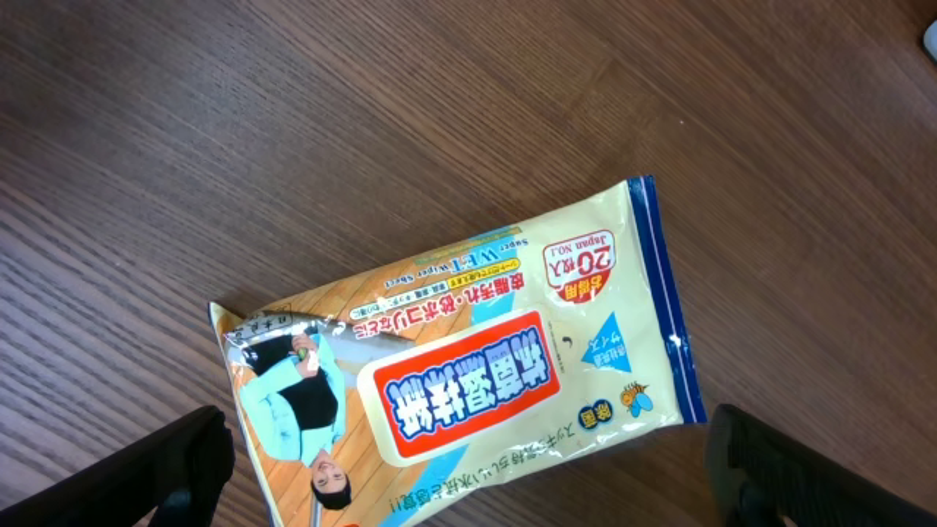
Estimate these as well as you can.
Is the packet within 0.04 meters of the gripper's line of approach? Return a boolean. False
Looking at this photo, what's the depth of the packet in m? Reply in plain English. The distance between the lens and the packet is 0.217 meters.
